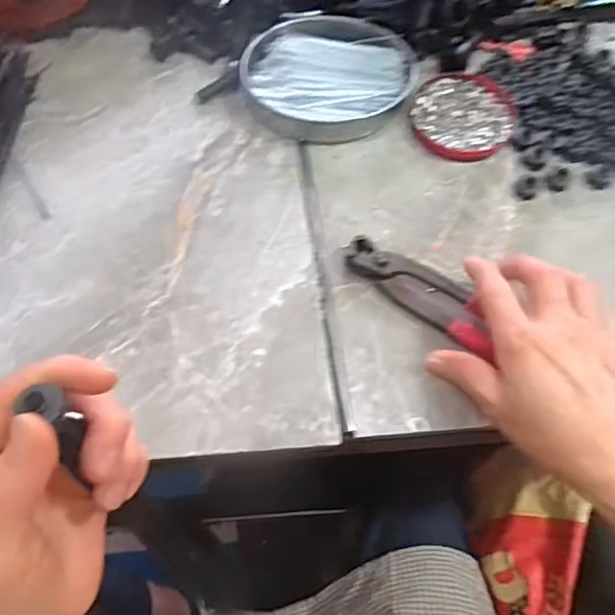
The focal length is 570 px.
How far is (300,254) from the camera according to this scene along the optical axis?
435 millimetres

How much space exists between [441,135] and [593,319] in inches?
8.16

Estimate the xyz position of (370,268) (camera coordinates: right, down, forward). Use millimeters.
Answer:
(42, -26, 423)

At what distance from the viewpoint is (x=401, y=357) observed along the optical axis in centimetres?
40.7

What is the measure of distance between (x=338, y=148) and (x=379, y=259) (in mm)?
119

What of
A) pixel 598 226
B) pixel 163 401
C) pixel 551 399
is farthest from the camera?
pixel 598 226

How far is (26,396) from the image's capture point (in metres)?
0.19

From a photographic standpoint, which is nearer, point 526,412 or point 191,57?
point 526,412

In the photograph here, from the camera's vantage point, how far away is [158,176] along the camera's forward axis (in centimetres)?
45.1

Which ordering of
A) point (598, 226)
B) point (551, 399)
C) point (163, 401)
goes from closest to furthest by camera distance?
point (551, 399) → point (163, 401) → point (598, 226)

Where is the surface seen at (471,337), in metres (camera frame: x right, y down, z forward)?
(0.108, 0.022, 0.405)

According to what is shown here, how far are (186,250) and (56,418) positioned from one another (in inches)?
9.72

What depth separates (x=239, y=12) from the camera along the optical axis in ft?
1.68

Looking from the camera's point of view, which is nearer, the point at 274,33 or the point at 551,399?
the point at 551,399

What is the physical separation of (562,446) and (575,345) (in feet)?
0.20

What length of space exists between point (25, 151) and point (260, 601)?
793mm

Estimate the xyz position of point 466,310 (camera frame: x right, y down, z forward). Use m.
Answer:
(0.107, 0.004, 0.414)

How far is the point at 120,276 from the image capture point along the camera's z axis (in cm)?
40.7

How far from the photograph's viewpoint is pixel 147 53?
1.666ft

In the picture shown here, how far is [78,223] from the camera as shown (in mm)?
423

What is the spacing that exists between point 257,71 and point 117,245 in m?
0.18

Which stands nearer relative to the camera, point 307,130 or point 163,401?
point 163,401

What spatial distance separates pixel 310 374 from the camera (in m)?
0.39
